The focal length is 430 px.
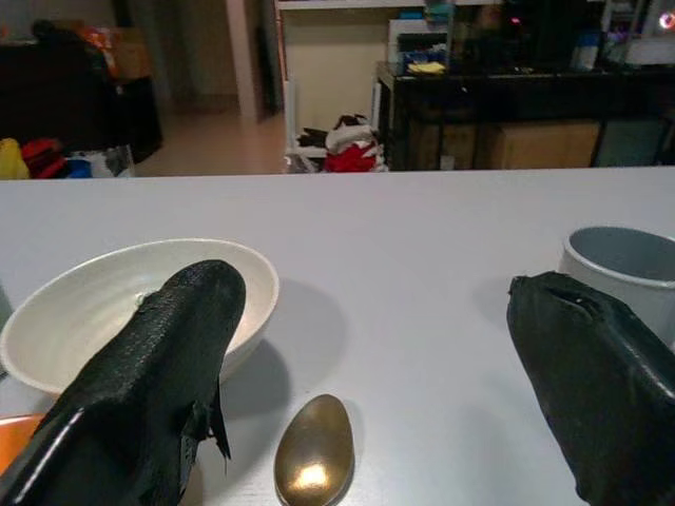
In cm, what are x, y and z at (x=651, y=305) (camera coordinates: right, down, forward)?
(18.8, 3.2, 26.1)

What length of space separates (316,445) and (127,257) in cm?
20.3

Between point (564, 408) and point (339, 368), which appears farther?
point (339, 368)

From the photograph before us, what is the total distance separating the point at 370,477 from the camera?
0.784ft

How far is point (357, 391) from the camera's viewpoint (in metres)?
0.291

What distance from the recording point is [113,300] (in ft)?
1.039

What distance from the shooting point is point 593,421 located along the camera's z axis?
2.80 inches

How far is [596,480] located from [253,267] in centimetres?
28.1

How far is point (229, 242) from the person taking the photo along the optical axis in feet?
1.113

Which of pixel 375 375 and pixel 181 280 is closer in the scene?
pixel 181 280

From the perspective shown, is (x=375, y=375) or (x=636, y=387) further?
(x=375, y=375)

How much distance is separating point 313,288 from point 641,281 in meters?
0.251

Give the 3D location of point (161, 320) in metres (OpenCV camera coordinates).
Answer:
(-0.029, 0.011, 0.069)

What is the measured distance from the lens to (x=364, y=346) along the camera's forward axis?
33.1cm

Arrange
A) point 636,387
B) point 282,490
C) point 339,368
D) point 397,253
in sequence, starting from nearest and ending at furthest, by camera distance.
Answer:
1. point 636,387
2. point 282,490
3. point 339,368
4. point 397,253

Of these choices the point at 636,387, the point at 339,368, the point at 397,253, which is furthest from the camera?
the point at 397,253

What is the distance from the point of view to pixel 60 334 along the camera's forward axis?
279 millimetres

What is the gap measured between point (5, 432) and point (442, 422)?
0.262 meters

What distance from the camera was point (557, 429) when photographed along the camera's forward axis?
0.082m

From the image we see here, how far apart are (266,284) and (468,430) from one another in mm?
167

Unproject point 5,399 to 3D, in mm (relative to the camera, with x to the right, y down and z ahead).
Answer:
(-224, 97, 284)

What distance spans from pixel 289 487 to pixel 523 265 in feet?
1.041

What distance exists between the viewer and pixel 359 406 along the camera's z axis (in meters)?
0.280
